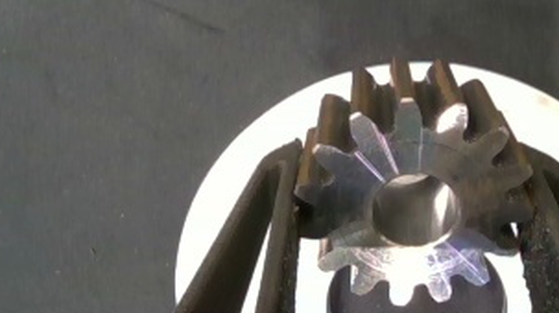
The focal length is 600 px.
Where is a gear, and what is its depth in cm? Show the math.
Location: (416, 170)
Edges: (297, 183), (523, 183)
Size in pixels = 523 − 297 = 226 px
Actual size ≈ 3.9 cm
Distance = focal length × actual size / size in pixels = 600 × 3.9 / 226 = 10.4 cm
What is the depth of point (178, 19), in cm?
16.0
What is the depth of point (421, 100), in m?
0.113
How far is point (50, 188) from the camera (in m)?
0.175
